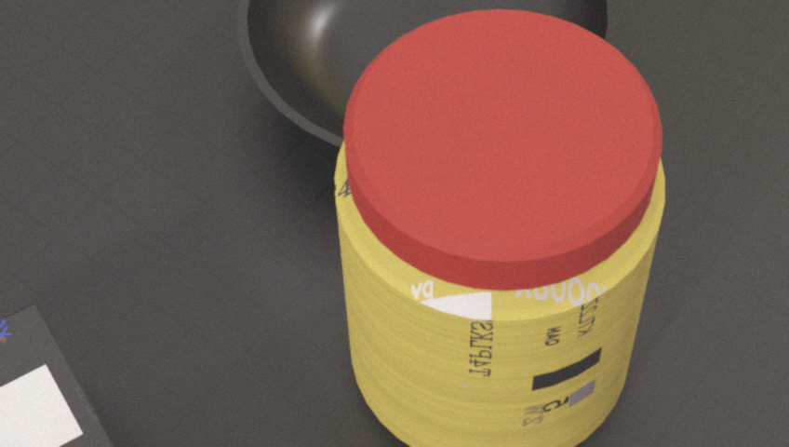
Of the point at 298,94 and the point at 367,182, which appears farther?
the point at 298,94

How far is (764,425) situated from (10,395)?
0.611ft

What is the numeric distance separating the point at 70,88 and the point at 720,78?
194 millimetres

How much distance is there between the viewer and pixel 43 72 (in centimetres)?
44.6

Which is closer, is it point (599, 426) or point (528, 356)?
point (528, 356)

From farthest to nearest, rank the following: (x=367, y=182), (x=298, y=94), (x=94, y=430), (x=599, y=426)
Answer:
(x=298, y=94) > (x=599, y=426) > (x=94, y=430) > (x=367, y=182)

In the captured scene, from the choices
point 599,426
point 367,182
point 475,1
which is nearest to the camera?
point 367,182

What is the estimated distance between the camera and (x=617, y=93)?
310mm

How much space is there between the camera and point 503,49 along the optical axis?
318mm

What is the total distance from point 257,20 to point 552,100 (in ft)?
0.467

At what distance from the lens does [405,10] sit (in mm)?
451

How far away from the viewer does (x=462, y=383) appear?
328mm

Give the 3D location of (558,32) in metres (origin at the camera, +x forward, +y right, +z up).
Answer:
(0.320, 0.036, 0.042)

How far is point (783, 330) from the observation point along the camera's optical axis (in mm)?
390

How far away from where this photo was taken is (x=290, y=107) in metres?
0.404

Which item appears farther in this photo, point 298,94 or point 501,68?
point 298,94

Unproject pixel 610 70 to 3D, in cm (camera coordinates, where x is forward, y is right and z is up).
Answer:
(31.4, 4.6, 3.3)

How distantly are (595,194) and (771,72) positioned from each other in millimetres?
165

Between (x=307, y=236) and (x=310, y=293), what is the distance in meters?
0.019

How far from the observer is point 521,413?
338mm

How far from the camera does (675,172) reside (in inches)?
16.51

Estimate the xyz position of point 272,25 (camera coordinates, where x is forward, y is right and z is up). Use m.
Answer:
(0.433, -0.036, 0.058)

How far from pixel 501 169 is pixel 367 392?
0.090 m
